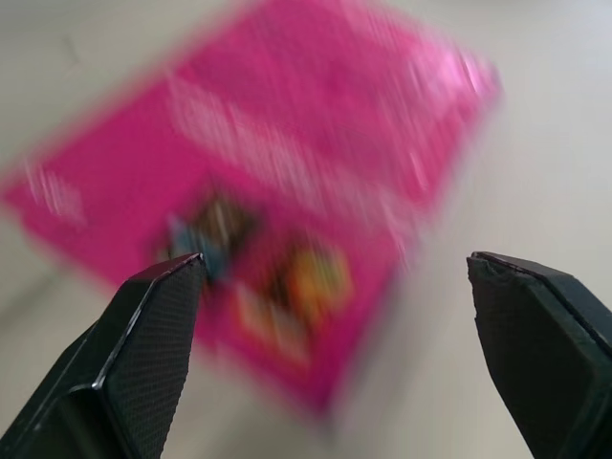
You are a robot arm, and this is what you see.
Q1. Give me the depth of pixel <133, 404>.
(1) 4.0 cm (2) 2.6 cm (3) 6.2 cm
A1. (3) 6.2 cm

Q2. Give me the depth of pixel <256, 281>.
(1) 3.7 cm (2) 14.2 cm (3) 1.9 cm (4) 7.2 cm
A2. (2) 14.2 cm

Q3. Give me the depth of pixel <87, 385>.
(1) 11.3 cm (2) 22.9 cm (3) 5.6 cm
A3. (3) 5.6 cm

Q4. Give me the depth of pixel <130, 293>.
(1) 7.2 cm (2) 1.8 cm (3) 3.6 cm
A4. (1) 7.2 cm

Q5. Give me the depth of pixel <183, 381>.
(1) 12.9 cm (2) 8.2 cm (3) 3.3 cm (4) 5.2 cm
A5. (2) 8.2 cm

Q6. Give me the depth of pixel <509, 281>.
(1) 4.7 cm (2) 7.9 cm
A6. (2) 7.9 cm

